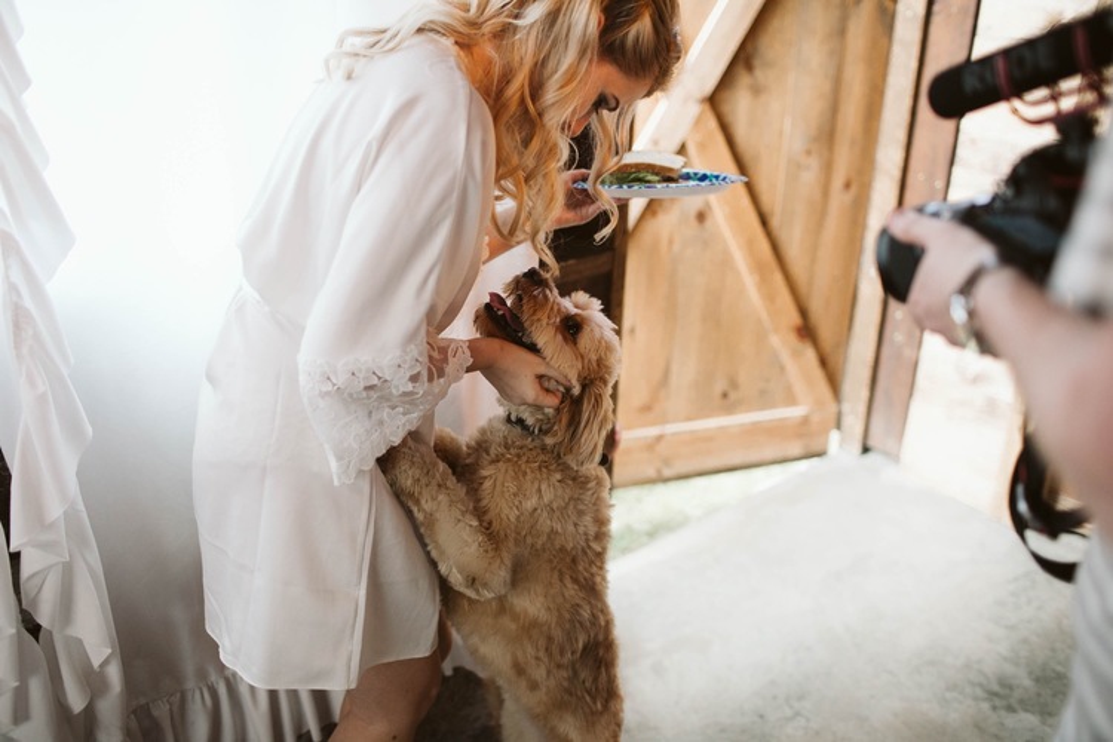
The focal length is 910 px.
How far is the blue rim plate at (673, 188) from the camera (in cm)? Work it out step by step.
Endpoints: (603, 191), (746, 177)
Actual span: about 30.3 cm
Span in pixels = sqrt((746 - 603)^2 + (191 - 177)^2) = 144 px
Depth = focal length * actual span / span in pixels = 910 * 30.3 / 144 = 191.5 cm
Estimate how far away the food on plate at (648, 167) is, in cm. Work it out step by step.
Endpoints: (609, 169), (685, 165)
Actual span: about 17.1 cm
Span in pixels = sqrt((685 - 609)^2 + (169 - 165)^2) = 76 px
Depth = focal length * actual span / span in pixels = 910 * 17.1 / 76 = 204.8 cm
